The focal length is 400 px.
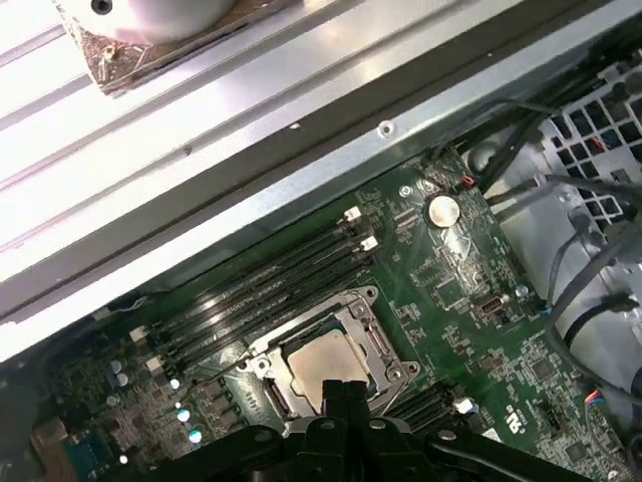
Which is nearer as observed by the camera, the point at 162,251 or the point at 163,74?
the point at 162,251

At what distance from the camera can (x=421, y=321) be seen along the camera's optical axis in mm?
258

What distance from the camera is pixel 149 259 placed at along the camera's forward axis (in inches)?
4.18

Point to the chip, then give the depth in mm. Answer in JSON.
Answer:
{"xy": [318, 364], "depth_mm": 247}

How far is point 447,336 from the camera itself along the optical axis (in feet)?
0.847

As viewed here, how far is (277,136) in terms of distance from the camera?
107 millimetres

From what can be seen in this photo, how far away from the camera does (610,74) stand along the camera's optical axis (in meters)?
0.209

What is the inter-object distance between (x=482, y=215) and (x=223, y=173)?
205 millimetres

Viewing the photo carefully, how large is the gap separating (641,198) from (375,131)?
18.9 centimetres

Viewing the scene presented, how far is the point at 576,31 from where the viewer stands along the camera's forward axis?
0.113 metres

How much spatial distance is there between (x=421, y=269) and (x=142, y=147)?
21.1 centimetres

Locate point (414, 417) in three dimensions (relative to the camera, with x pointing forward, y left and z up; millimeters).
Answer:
(251, -61, -109)

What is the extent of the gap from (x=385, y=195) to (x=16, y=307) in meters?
0.205

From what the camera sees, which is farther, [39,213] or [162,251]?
[39,213]

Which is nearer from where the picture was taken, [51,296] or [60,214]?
[51,296]

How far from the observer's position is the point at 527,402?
0.258 meters

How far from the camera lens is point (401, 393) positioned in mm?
255

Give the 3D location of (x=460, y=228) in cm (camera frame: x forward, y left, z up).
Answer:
(26.1, -9.3, 1.1)
